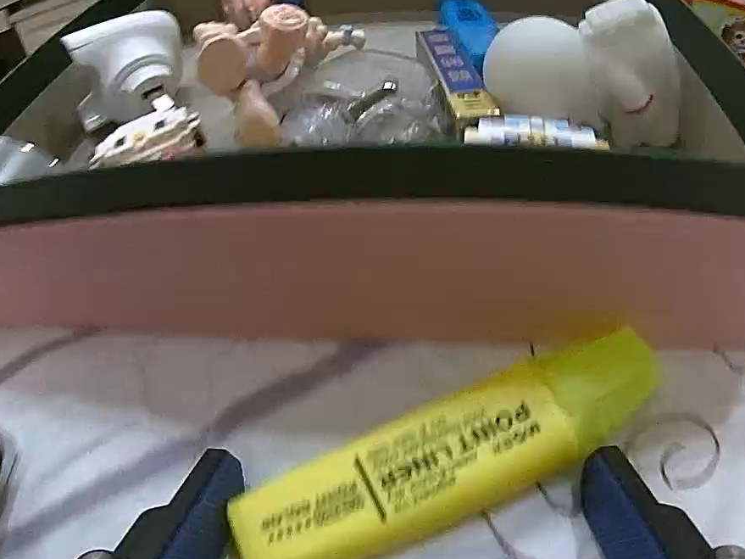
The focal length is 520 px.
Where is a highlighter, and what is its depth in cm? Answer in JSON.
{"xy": [443, 461], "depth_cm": 10.7}
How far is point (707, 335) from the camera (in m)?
0.125
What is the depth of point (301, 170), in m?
0.100
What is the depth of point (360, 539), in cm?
9.9
